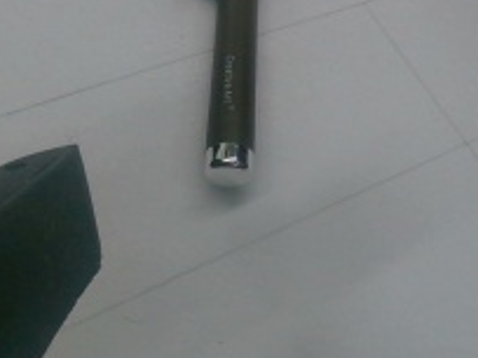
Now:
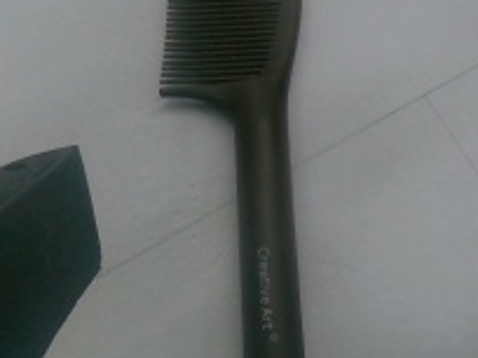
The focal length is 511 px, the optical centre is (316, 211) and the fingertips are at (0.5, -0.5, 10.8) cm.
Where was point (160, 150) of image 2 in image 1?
[160, 12]
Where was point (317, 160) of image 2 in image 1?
[280, 32]
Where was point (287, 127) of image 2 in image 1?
[257, 3]
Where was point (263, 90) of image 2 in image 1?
out of view
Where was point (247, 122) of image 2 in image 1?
out of view
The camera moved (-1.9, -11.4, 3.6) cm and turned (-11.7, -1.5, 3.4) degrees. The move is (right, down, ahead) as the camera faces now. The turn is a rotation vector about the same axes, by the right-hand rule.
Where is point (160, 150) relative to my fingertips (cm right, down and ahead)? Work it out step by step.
Same point in image 1: (160, 12)
Lens distortion: small
Corrected for the turn = (160, 12) rotated by (11.7, 1.5, -3.4) degrees = (143, -107)
Disparity in y = -107 - 150 = -257 px
Pixels from centre = -107 - 211 = -318 px
Depth = (focal length * move down - pixels from centre * move ahead) / disparity = (511 * (-11.4) - (-318) * 3.6) / (-257) = (-5825.4 - (-1144.8)) / (-257) = -4680.6 / (-257) = 18.2 cm
Right of the camera = (x - centre x) * depth / focal length = (160 - 316) * 18.2 / 511 = -5.6 cm
Down from the camera = (y - centre y) * depth / focal length = (150 - 211) * 18.2 / 511 = -2.2 cm
Offset = (right, down, depth) - fingertips = (-5.6, -2.2, 18.2) - (0.5, -0.5, 10.8) = (-6.1, -1.7, 7.4) cm
Between the fingers? no
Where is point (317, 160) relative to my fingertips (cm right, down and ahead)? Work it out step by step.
Same point in image 1: (280, 32)
Lens distortion: small
Corrected for the turn = (280, 32) rotated by (11.7, 1.5, -3.4) degrees = (276, -93)
Disparity in y = -93 - 160 = -253 px
Pixels from centre = -93 - 211 = -304 px
Depth = (focal length * move down - pixels from centre * move ahead) / disparity = (511 * (-11.4) - (-304) * 3.6) / (-253) = (-5825.4 - (-1094.4)) / (-253) = -4731 / (-253) = 18.7 cm
Right of the camera = (x - centre x) * depth / focal length = (317 - 316) * 18.7 / 511 = 0.0 cm
Down from the camera = (y - centre y) * depth / focal length = (160 - 211) * 18.7 / 511 = -1.9 cm
Offset = (right, down, depth) - fingertips = (0.0, -1.9, 18.7) - (0.5, -0.5, 10.8) = (-0.5, -1.4, 7.9) cm
Between the fingers? no
